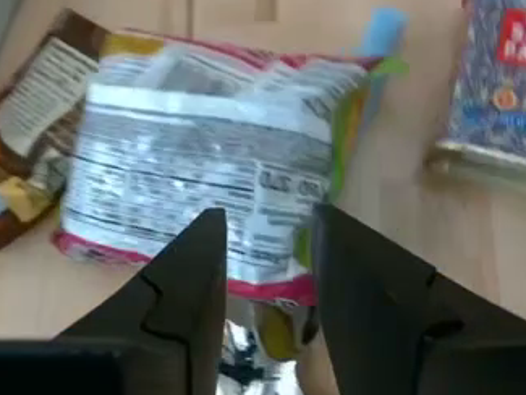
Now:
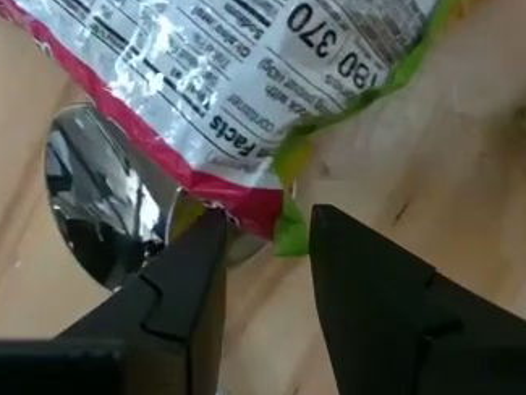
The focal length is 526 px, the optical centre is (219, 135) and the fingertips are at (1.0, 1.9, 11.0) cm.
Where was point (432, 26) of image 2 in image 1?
[338, 145]
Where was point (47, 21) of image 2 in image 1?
[137, 248]
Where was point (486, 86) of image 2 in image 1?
[401, 158]
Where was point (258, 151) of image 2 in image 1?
[283, 256]
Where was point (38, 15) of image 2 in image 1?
[130, 248]
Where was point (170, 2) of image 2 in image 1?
[199, 205]
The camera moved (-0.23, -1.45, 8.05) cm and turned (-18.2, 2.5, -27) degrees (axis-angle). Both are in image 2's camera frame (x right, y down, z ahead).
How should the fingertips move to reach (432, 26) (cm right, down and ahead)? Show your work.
Same point in image 1: (338, 145)
Lens distortion: small
Without the rotation = (338, 145) rotated by (18.2, -2.5, 27) degrees = (339, 30)
Parallax in x = 339 - 432 = -93 px
Pixels from centre = 339 - 219 = 120 px
Depth = (focal length * move right - pixels from centre * move ahead) / parallax = (526 * (-0.23) - 120 * 8.05) / (-93) = (-120.98 - 966) / (-93) = -1086.98 / (-93) = 11.7 cm
Right of the camera = (x - centre x) * depth / focal length = (432 - 219) * 11.7 / 526 = 4.7 cm
Down from the camera = (y - centre y) * depth / focal length = (26 - 135) * 11.7 / 526 = -2.4 cm
From the fingertips = (right, down, depth) - fingertips = (4.7, -2.4, 11.7) - (1.0, 1.9, 11.0) = (3.7, -4.3, 0.7) cm
Between the fingers? no
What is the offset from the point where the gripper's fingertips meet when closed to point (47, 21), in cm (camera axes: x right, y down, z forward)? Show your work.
Same point in image 1: (137, 248)
Lens distortion: small
Without the rotation = (137, 248) rotated by (18.2, -2.5, 27) degrees = (111, 30)
Parallax in x = 111 - 47 = 64 px
Pixels from centre = 111 - 219 = -108 px
Depth = (focal length * move right - pixels from centre * move ahead) / parallax = (526 * (-0.23) - (-108) * 8.05) / 64 = (-120.98 - (-869.4)) / 64 = 748.42 / 64 = 11.7 cm
Right of the camera = (x - centre x) * depth / focal length = (47 - 219) * 11.7 / 526 = -3.8 cm
Down from the camera = (y - centre y) * depth / focal length = (21 - 135) * 11.7 / 526 = -2.5 cm
From the fingertips = (right, down, depth) - fingertips = (-3.8, -2.5, 11.7) - (1.0, 1.9, 11.0) = (-4.8, -4.4, 0.7) cm
Between the fingers? no
